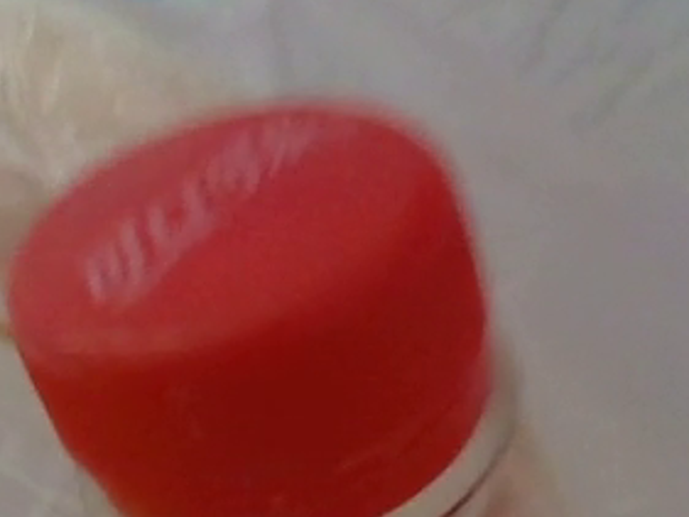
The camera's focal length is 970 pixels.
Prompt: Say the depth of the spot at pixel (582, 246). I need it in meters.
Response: 0.39 m

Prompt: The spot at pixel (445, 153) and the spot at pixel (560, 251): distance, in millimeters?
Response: 72 mm

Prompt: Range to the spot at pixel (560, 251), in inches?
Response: 15 in

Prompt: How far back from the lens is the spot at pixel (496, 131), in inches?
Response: 16 in

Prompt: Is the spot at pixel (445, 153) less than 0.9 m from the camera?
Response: yes

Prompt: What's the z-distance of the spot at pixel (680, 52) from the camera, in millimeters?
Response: 383 mm

